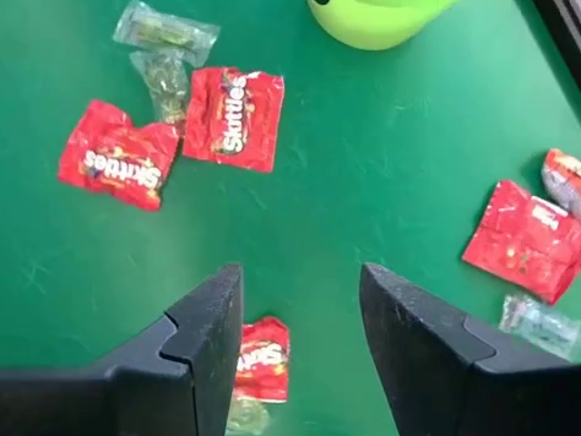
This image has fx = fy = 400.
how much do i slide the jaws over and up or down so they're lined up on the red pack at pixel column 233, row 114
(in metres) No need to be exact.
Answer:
left 0.04 / up 0.02
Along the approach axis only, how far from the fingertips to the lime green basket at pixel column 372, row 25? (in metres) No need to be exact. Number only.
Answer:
0.23
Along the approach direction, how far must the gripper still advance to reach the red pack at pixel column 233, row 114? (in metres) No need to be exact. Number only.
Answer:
0.23
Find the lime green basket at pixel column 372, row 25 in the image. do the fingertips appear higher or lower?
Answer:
lower
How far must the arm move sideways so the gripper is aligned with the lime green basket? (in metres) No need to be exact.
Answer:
right 0.06
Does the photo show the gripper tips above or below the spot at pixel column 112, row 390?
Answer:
above
